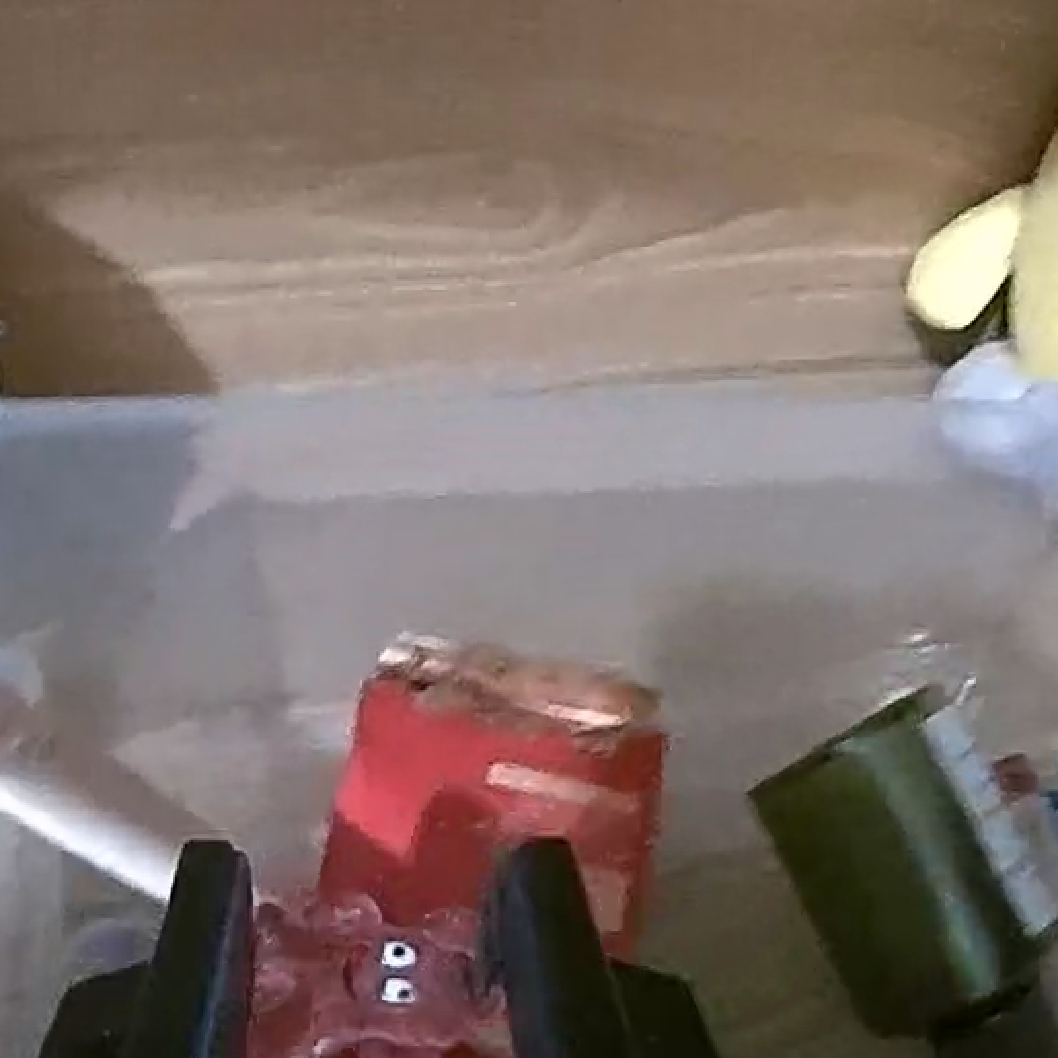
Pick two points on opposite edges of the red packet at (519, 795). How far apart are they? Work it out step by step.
True size ≈ 5.5 cm
Endpoints: (342, 771), (659, 814)
Size in the image = √((659 − 342)² + (814 − 771)²) = 320 px
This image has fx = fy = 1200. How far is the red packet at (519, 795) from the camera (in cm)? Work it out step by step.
Distance from the camera = focal length × true size / size in the image = 1200 × 5.5 / 320 = 20.6 cm
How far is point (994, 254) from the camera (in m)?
0.324
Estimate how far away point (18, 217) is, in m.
0.257
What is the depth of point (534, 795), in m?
0.198
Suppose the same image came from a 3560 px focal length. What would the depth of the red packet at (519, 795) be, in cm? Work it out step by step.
Distance from the camera = focal length × true size / size in the image = 3560 × 5.5 / 320 = 61.2 cm
